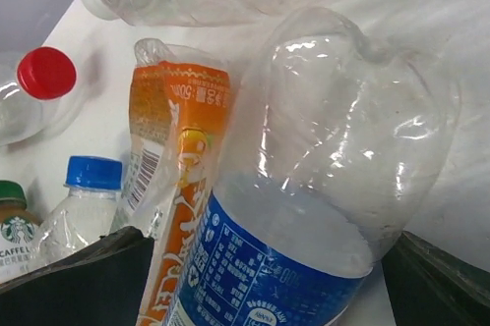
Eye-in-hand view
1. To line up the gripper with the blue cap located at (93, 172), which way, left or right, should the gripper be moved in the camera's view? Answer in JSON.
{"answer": "left"}
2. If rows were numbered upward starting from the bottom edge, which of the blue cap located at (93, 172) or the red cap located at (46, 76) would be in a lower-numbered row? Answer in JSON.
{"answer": "the blue cap"}
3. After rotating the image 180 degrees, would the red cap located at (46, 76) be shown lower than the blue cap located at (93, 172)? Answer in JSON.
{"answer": "yes"}
